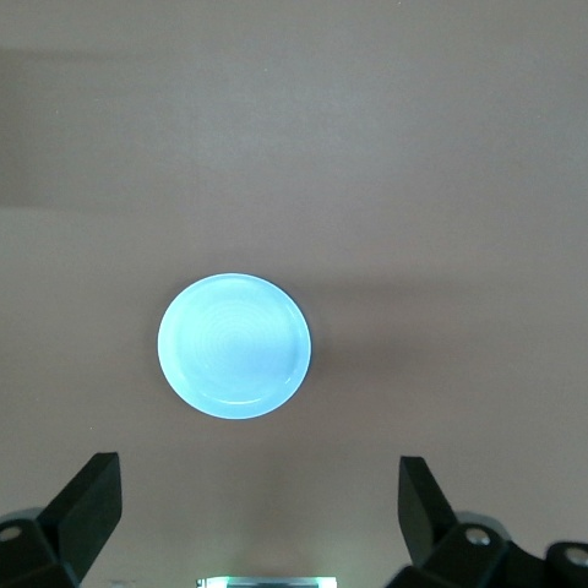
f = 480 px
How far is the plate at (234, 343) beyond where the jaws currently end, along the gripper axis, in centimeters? About 43 cm.
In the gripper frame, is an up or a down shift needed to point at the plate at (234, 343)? Down.
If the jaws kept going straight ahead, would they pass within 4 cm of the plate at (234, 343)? No.
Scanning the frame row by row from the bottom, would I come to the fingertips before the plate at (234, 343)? Yes.
